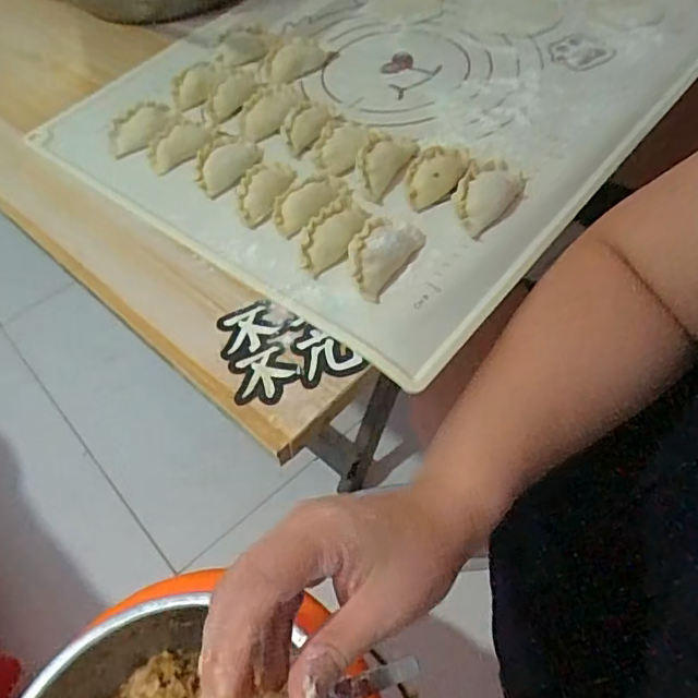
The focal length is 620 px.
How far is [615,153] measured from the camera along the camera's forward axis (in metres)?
0.427

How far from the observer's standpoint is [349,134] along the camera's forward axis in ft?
1.453

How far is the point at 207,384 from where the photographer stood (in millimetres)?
341

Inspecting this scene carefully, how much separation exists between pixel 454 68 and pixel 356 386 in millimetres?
306

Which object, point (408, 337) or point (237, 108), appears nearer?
point (408, 337)

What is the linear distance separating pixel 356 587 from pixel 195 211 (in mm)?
277

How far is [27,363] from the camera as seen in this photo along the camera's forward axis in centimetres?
115.5

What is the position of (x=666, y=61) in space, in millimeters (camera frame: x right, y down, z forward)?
(247, -223, 484)

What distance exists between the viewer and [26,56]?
57.0 cm

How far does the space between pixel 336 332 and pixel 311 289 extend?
1.43 inches

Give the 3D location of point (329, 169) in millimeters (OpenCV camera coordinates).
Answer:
(-13, -123, 427)

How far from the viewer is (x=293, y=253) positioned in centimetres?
39.5

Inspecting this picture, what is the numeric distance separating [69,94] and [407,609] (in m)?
0.576

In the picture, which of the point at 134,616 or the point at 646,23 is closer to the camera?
the point at 134,616

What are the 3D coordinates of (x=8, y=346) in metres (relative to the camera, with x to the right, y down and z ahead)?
(-0.623, -0.005, 1.139)

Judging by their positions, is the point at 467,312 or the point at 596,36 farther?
the point at 596,36

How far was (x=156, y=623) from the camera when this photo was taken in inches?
16.98

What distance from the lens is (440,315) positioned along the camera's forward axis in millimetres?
359

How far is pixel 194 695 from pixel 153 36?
1.801 ft

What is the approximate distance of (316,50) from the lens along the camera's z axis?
51.9 centimetres

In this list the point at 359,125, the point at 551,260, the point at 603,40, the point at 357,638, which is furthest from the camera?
the point at 603,40

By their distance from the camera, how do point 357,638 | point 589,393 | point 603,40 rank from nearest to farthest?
point 357,638
point 589,393
point 603,40

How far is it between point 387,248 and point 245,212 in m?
0.104
